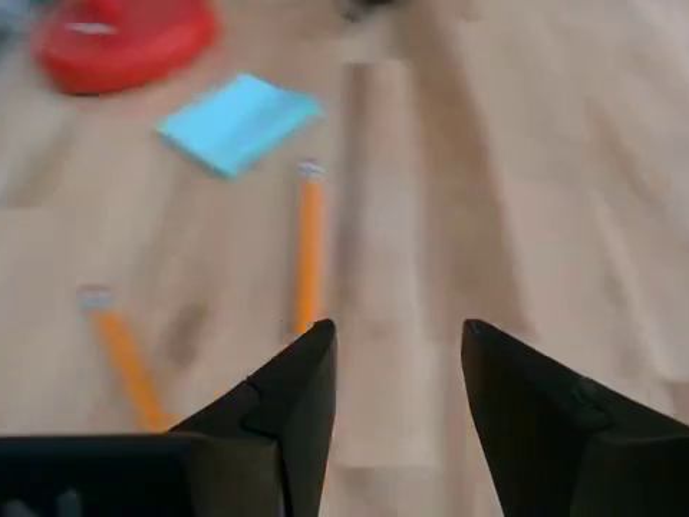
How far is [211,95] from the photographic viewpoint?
0.340m

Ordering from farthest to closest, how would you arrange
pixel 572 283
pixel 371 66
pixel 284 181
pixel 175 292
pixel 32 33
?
1. pixel 32 33
2. pixel 371 66
3. pixel 284 181
4. pixel 175 292
5. pixel 572 283

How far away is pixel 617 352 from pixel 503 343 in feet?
0.408

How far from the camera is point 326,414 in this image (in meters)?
0.087

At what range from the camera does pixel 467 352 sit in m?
0.101

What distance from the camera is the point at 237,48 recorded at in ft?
1.260

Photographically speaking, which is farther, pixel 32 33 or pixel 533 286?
pixel 32 33

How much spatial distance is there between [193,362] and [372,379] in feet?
0.262

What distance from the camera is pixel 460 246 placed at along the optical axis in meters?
0.227

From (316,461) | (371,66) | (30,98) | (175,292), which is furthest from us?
(30,98)

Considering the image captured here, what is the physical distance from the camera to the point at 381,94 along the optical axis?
317mm

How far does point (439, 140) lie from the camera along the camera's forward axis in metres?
0.279

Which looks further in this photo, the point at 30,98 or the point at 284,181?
the point at 30,98

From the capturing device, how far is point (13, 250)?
0.268 meters

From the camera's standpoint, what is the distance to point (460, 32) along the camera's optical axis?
0.354m

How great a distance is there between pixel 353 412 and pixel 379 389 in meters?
0.014

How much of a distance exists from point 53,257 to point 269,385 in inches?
9.48

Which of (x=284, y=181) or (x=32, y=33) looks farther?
(x=32, y=33)

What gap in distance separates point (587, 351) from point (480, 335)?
0.382 ft

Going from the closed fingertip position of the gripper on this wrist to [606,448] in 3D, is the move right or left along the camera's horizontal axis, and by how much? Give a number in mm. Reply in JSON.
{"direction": "right", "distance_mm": 17}

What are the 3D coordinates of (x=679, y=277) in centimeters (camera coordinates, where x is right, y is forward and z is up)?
(14.9, 20.0, -0.9)

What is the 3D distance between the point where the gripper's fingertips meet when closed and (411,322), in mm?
98

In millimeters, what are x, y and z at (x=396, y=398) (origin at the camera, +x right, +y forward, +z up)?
(21, 184, -56)

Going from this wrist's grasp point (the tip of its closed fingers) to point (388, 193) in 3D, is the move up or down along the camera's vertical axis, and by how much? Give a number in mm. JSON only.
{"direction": "up", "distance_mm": 54}

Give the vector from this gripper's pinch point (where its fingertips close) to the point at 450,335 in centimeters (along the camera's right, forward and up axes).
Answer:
(3.1, 8.9, -1.4)

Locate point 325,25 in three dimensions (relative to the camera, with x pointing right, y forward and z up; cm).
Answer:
(-1.6, 39.0, 19.5)

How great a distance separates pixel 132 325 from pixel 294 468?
0.609 feet
